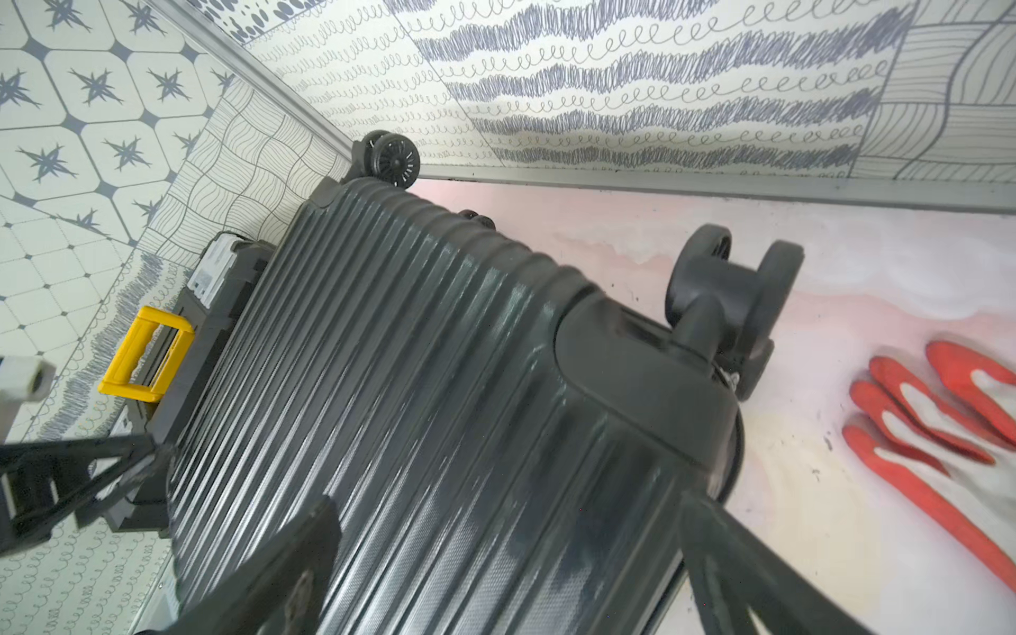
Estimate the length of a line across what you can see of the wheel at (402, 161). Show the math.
Physical size ≈ 4.9 cm
Edges: (371, 149), (419, 168)
Apparent size = √((419 − 371)² + (168 − 149)²) = 52 px
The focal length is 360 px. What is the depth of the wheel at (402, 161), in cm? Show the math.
Distance = focal length × physical size ÷ apparent size = 360 × 4.9 ÷ 52 = 33.9 cm
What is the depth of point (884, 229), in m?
0.291
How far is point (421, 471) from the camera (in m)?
0.172
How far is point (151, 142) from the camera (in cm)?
54.4
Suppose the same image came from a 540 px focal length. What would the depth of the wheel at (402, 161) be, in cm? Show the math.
Distance = focal length × physical size ÷ apparent size = 540 × 4.9 ÷ 52 = 50.9 cm
